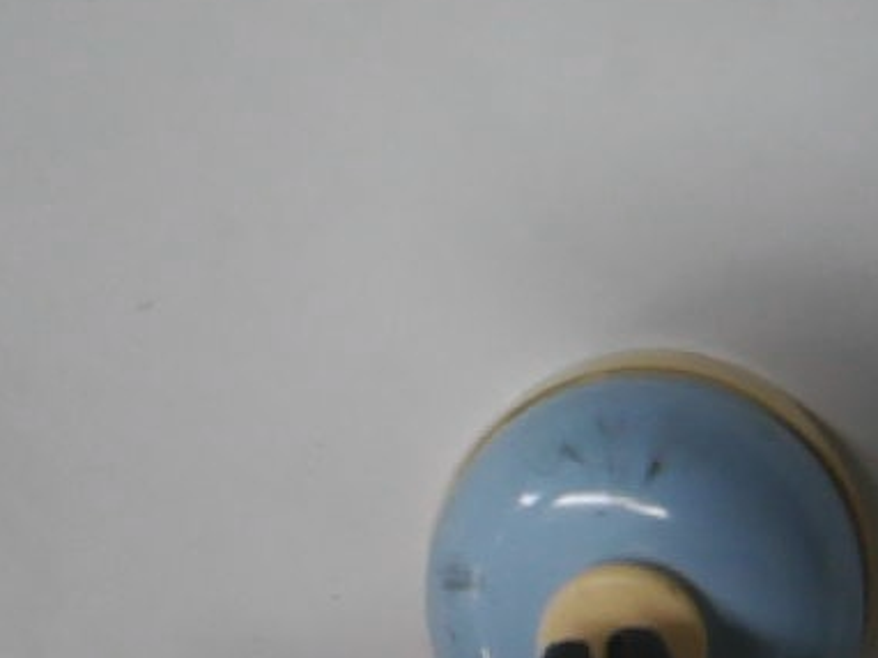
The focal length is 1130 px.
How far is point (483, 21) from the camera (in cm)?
16.5
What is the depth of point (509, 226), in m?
0.168
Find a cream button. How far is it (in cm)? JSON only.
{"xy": [621, 608], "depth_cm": 12.6}
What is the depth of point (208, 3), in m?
0.170
